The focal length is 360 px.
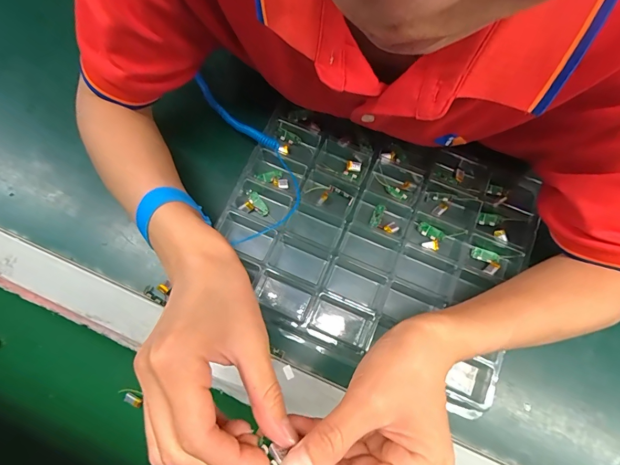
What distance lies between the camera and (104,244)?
36.7 cm

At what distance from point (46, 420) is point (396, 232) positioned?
0.840 metres

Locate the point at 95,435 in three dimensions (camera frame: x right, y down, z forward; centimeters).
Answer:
(-48.3, 45.8, 81.6)

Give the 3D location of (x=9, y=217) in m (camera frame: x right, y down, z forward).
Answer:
(-0.306, -0.015, 0.368)

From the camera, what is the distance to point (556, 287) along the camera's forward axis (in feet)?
0.930

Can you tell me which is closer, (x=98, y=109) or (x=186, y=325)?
(x=186, y=325)

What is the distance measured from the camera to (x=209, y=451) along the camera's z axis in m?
0.174

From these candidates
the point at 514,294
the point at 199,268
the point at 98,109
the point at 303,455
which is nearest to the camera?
the point at 303,455

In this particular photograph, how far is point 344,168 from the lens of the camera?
0.397 m

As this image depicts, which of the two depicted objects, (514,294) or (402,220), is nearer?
(514,294)

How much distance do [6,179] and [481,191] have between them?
1.612 feet

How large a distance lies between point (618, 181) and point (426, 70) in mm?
151

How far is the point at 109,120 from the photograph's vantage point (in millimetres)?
306

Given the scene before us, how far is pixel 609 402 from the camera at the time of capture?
343 mm

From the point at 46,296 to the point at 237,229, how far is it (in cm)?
19.2

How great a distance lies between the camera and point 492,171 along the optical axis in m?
0.376

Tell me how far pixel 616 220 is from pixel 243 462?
0.951 ft

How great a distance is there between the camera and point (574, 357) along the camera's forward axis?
354 mm

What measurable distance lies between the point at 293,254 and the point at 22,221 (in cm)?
27.8

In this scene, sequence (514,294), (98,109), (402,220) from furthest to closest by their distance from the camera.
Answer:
(402,220) > (98,109) > (514,294)

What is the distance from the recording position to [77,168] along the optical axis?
37.9 centimetres

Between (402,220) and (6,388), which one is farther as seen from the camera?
(6,388)

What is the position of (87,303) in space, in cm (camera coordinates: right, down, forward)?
(-21.2, 6.7, 34.6)
